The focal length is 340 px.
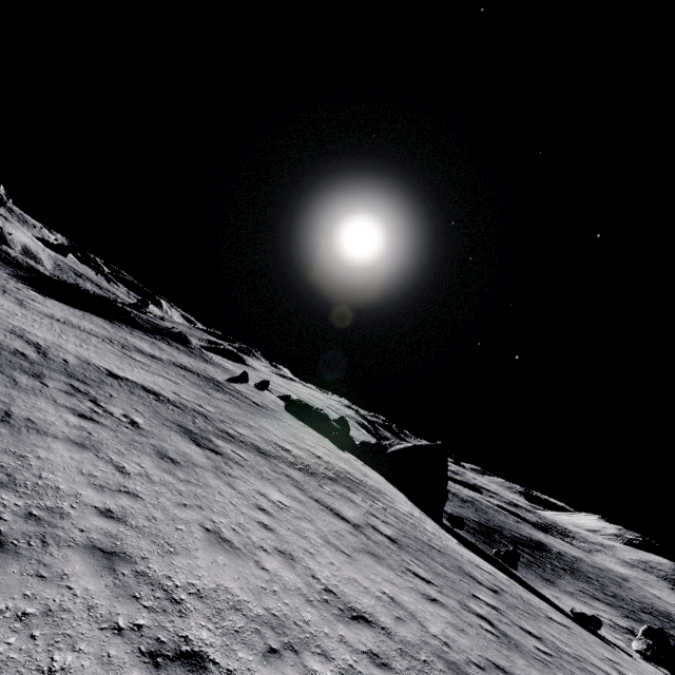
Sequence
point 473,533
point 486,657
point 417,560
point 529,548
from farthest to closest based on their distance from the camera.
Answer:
point 529,548, point 473,533, point 417,560, point 486,657

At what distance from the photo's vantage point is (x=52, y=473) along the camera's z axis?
6.89 metres

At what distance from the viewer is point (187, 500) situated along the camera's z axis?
8.55 m

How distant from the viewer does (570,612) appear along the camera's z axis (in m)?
19.0

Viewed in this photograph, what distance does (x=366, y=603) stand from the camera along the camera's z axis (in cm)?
805

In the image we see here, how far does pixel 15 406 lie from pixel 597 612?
63.7m

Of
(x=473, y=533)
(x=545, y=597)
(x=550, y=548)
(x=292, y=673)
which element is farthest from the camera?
(x=550, y=548)

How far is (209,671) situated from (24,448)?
238 inches

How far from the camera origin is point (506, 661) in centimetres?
862

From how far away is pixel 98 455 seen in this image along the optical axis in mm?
8523

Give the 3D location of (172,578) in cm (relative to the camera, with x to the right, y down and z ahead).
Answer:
(-281, 411, 575)

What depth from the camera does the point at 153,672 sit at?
412 centimetres

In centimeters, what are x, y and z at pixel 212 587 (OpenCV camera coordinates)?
(-223, 446, 601)

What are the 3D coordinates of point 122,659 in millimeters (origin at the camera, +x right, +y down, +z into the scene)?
(-2598, 3901, 4086)

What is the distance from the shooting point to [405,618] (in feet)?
27.2

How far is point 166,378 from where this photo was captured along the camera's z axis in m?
23.1

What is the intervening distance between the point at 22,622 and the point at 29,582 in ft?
2.09

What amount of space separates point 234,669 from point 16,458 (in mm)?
5843

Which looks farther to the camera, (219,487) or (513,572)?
(513,572)

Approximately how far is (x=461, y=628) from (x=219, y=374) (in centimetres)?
3288

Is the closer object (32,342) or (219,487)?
(219,487)

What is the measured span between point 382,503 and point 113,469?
14666mm

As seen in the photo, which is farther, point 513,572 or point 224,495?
point 513,572
